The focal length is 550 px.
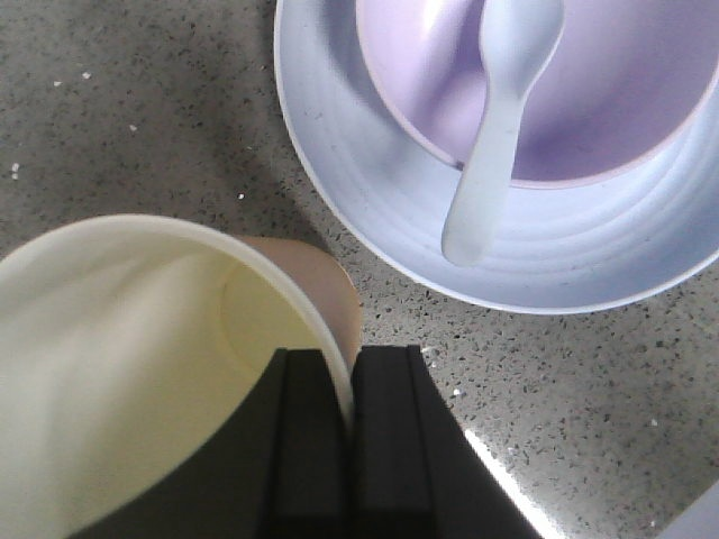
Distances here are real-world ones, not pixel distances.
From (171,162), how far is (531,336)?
185 millimetres

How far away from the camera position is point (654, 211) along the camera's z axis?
247 mm

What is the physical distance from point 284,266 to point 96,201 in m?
0.135

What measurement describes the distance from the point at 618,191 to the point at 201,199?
7.44 inches

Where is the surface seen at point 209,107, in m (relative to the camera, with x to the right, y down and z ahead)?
(-0.064, -0.066, 0.260)

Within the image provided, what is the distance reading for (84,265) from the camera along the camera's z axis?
128 millimetres

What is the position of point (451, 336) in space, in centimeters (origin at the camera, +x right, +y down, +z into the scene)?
(4.8, 4.1, 25.4)

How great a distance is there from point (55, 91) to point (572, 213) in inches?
9.65

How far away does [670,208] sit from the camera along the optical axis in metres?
0.245

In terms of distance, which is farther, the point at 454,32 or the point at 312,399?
the point at 454,32

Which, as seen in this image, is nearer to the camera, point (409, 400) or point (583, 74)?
point (409, 400)

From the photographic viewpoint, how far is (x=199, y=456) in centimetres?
7.7

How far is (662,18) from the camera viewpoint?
21.9cm

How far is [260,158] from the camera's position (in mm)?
259

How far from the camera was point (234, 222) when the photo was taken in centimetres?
25.8

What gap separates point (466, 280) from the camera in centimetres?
23.3

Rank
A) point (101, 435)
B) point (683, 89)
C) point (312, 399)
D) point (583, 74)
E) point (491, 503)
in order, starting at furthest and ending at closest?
point (583, 74), point (683, 89), point (101, 435), point (312, 399), point (491, 503)

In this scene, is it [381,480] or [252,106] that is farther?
[252,106]

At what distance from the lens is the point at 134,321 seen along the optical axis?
173mm

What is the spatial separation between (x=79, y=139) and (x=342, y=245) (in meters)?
0.133

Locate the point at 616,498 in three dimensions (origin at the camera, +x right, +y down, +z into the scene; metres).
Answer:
(0.120, 0.111, 0.249)

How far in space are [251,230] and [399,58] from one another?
0.101 meters

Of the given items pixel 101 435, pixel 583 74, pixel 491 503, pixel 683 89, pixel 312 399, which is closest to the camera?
pixel 491 503
